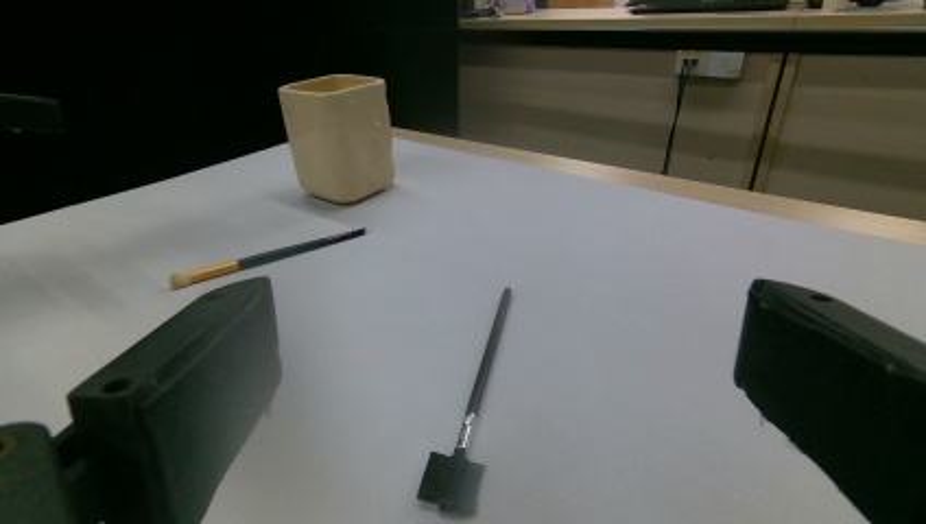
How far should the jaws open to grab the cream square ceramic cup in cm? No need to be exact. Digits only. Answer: 10
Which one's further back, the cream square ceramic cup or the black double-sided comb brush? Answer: cream square ceramic cup
